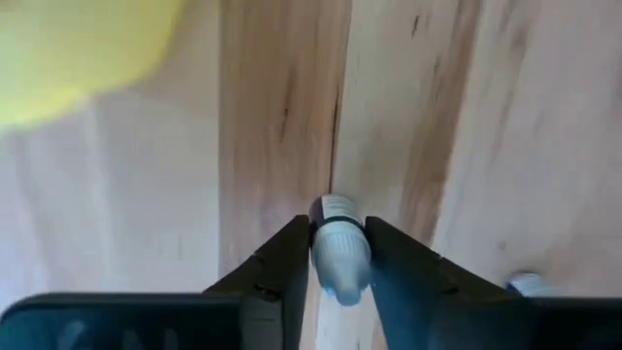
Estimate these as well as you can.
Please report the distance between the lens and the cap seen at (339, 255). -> Approximately 0.087 meters.
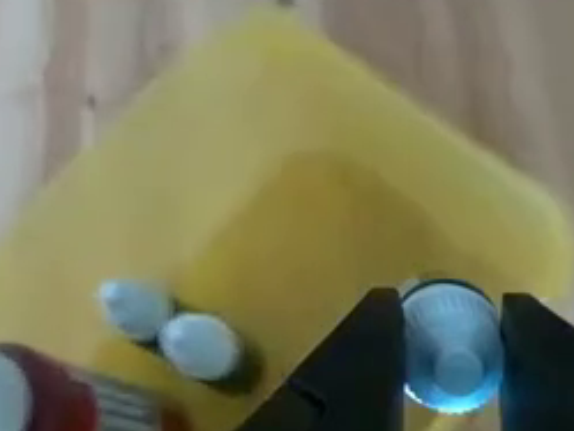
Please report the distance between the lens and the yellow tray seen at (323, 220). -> Approximately 0.264 meters.
